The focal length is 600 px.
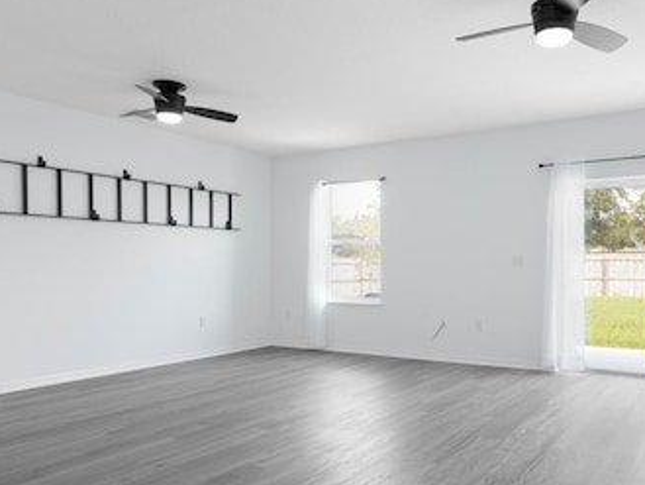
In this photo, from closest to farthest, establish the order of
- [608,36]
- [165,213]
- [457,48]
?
[608,36]
[457,48]
[165,213]

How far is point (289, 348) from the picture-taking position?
8.04 m

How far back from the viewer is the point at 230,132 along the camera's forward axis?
701 cm

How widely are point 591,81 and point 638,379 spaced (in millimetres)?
2799

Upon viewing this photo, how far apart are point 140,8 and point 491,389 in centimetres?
398

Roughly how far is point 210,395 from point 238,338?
2.71m

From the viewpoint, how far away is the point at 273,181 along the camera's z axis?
27.8 feet

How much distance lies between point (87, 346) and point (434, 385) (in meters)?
3.47

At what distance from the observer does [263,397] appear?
5.05 m

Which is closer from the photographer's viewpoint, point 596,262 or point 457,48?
point 457,48

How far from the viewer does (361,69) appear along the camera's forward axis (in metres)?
4.65

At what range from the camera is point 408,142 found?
720 cm

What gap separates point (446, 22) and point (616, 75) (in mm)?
1820

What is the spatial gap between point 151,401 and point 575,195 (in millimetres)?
4426

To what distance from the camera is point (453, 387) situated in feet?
17.3

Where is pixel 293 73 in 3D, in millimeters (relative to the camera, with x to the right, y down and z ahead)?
(-211, -1325, 4808)

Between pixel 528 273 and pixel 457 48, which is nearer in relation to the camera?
pixel 457 48

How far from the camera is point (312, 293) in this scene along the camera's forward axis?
782 centimetres

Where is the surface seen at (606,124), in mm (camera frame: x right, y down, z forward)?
(2891, -1194, 5818)

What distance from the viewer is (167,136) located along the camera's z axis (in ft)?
23.2

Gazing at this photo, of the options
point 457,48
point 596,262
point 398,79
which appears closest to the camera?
point 457,48

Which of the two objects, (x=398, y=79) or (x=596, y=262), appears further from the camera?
(x=596, y=262)

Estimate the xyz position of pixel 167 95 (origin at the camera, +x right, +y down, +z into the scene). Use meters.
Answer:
(-1.25, -1.21, 5.13)
